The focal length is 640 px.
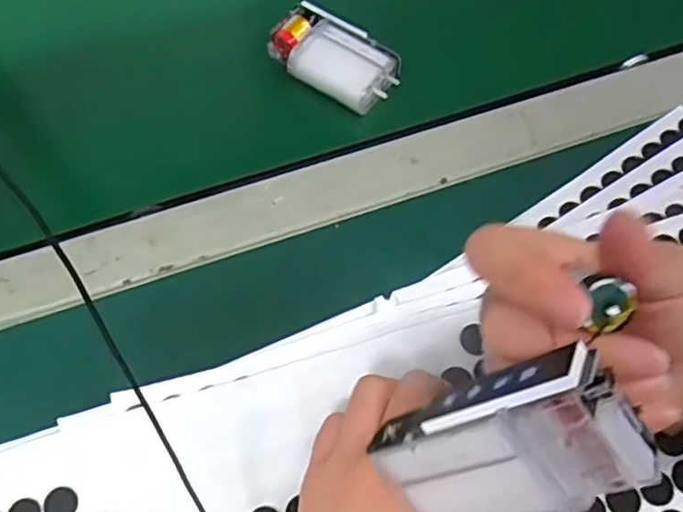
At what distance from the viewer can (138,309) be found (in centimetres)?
32.2

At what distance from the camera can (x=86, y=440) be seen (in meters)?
0.283

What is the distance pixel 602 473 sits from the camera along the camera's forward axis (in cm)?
17.1

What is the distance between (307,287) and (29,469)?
16.1cm

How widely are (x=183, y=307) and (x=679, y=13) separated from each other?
2.444 ft

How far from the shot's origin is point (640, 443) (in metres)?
0.171

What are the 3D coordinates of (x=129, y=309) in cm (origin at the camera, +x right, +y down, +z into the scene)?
(-10.8, 2.8, 32.0)

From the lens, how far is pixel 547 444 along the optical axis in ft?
0.567

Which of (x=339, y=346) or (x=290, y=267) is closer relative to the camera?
(x=339, y=346)

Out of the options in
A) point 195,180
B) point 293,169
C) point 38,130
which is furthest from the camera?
point 195,180

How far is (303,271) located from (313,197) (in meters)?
0.048

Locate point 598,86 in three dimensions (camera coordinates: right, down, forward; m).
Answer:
(0.158, -0.104, 0.411)

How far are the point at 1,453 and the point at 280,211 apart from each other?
7.43 inches

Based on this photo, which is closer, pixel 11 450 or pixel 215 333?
pixel 11 450

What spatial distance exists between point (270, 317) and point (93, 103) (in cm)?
58.6

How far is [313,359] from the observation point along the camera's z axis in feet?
0.988

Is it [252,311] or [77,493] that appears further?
[252,311]

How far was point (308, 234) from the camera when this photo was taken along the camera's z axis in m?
0.361

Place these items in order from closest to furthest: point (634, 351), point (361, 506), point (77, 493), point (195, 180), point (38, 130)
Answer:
point (634, 351)
point (361, 506)
point (77, 493)
point (38, 130)
point (195, 180)

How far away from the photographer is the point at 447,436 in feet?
0.613

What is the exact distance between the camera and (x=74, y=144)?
803 mm

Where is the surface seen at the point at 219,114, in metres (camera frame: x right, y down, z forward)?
(-0.164, -0.187, 0.862)

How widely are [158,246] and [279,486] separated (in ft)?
0.501
